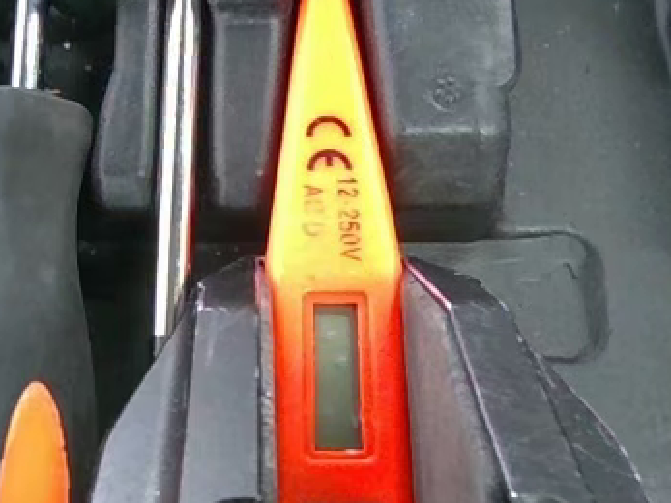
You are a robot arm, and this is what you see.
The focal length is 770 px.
* **the orange tester screwdriver at (329, 281) z-depth:** 89mm
* **sensor-to-surface at (320, 117) distance:** 98mm
* **which nearer the surface at (265, 480) or the surface at (407, 138):** the surface at (265, 480)
* **distance the orange tester screwdriver at (329, 281) to the surface at (265, 480):** 32mm
* **the surface at (505, 95) distance to camera:** 106mm
* **the surface at (47, 318) z-depth:** 95mm
* **the surface at (362, 273) z distance from camera:** 90mm
* **viewer distance to the surface at (60, 372):** 94mm
